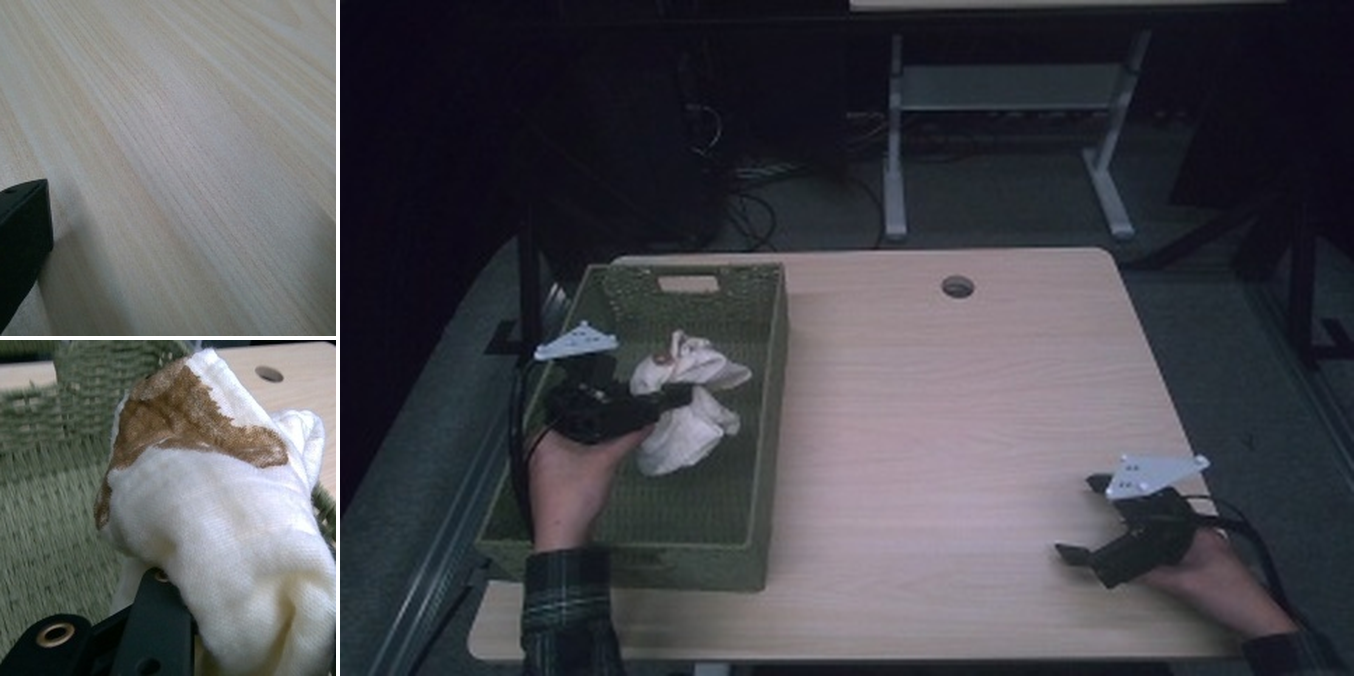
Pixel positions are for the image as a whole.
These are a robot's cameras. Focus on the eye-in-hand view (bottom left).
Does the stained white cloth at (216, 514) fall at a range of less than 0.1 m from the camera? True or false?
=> true
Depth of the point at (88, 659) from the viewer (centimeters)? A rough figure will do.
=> That's 6 cm.
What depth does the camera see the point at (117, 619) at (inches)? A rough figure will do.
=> About 3 in from the camera.
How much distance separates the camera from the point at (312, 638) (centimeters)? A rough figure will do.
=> That's 6 cm.
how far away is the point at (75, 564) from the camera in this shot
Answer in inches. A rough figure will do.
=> 10 in or so.
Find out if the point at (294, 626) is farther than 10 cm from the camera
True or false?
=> false
